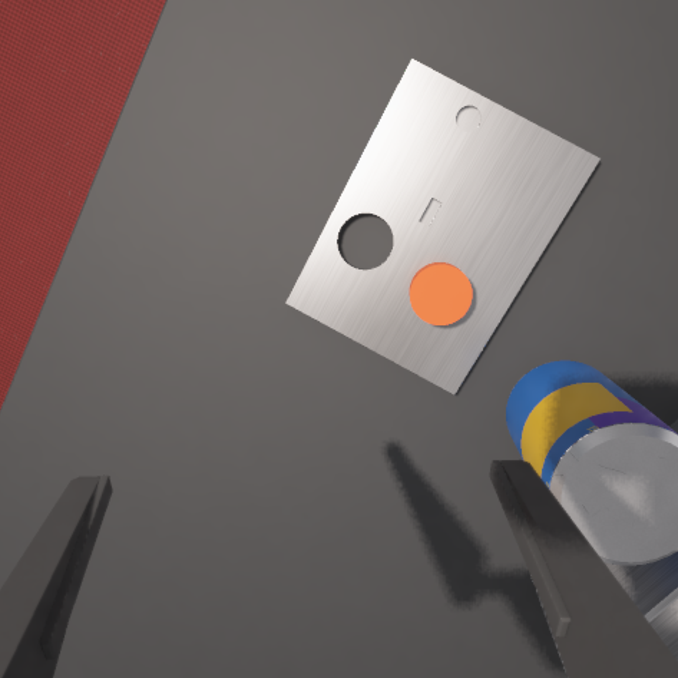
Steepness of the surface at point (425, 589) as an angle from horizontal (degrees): 0 deg
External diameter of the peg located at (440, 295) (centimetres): 3.5 cm
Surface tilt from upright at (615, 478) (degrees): 90 deg
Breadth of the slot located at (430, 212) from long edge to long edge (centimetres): 0.7 cm
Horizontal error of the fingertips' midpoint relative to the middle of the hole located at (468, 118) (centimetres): 12.4 cm
